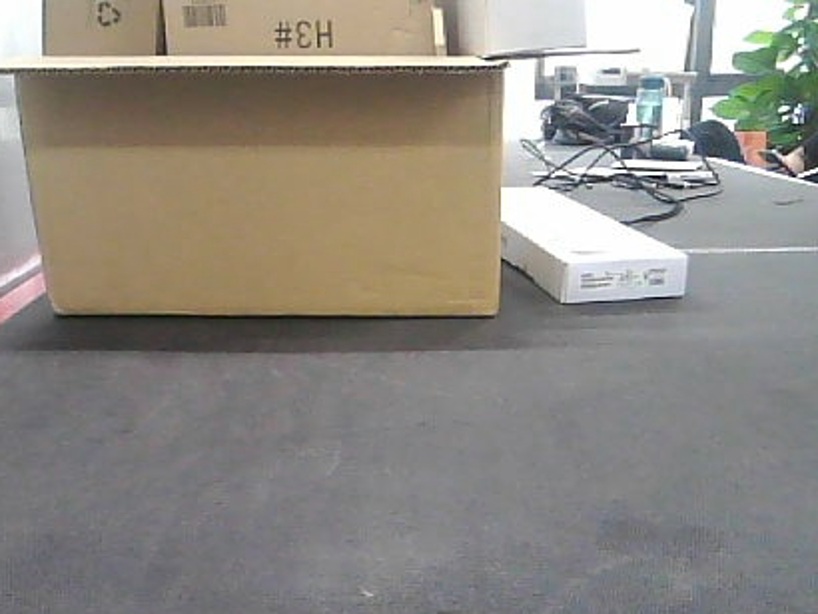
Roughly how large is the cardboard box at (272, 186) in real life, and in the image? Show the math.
Real span ≈ 44.6 cm
Edges: (30, 186), (499, 186)
Span in the image = 499 − 30 = 469 px
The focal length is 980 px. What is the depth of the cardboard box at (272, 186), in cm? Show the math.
Depth = focal length × real span ÷ span in the image = 980 × 44.6 ÷ 469 = 93.2 cm
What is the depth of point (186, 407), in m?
0.750
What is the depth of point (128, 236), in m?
0.965
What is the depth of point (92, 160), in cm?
93.3
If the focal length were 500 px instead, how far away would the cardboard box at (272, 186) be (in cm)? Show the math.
Depth = focal length × real span ÷ span in the image = 500 × 44.6 ÷ 469 = 47.5 cm
